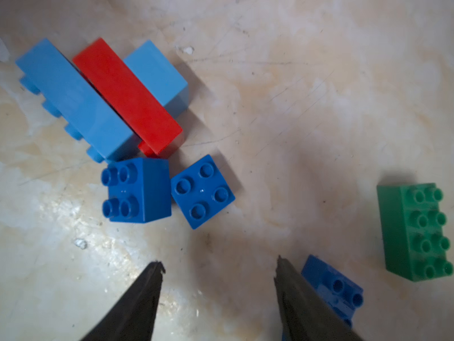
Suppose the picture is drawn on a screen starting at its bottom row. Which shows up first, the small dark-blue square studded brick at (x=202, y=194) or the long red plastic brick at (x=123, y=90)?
The small dark-blue square studded brick
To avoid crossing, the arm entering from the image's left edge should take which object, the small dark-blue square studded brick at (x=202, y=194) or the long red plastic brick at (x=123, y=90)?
The long red plastic brick
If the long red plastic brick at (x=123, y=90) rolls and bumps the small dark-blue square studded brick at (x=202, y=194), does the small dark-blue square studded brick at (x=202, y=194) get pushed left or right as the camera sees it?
Right
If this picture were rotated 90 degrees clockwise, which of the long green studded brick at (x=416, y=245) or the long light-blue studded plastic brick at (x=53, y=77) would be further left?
The long green studded brick
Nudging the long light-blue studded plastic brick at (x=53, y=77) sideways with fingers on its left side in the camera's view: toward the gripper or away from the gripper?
Toward the gripper
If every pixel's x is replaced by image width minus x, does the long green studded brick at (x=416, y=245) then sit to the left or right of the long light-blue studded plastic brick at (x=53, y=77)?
Left
